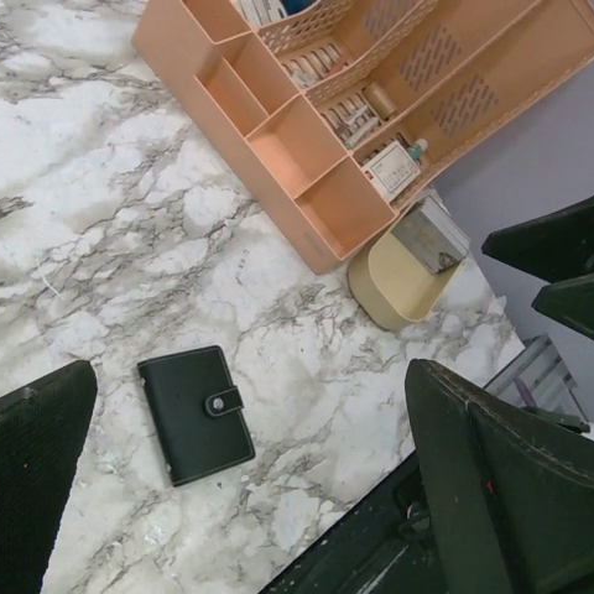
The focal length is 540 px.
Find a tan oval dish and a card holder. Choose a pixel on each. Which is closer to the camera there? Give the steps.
Tan oval dish: pixel (396, 279), depth ~ 65.8 cm
Card holder: pixel (196, 415), depth ~ 44.8 cm
Depths: 44.8 < 65.8
Answer: card holder
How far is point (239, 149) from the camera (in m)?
0.564
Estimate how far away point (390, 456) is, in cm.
56.7
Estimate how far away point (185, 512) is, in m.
0.431
